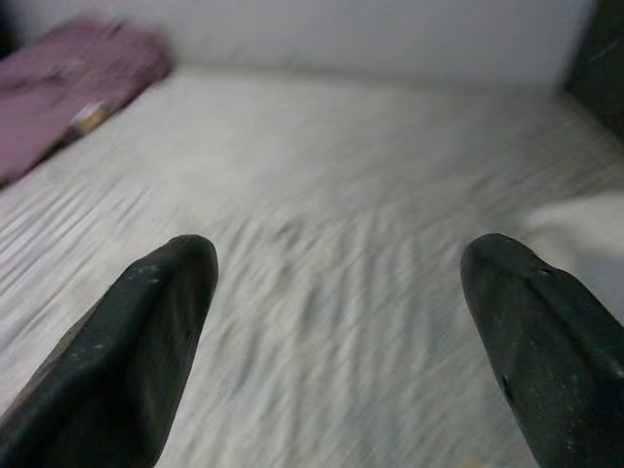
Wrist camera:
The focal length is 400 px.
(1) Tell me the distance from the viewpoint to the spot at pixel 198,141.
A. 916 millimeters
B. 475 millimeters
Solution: A. 916 millimeters
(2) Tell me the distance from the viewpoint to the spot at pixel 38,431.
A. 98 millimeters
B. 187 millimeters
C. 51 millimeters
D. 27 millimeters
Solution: C. 51 millimeters
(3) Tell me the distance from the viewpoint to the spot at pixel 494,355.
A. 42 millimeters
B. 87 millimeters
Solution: B. 87 millimeters
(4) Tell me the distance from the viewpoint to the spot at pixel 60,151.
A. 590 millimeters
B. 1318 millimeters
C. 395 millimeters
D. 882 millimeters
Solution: D. 882 millimeters
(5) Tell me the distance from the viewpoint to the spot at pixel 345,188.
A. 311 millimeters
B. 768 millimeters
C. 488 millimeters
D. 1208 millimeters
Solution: B. 768 millimeters
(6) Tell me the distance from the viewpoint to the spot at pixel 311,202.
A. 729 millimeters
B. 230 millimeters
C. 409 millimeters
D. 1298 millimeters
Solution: A. 729 millimeters
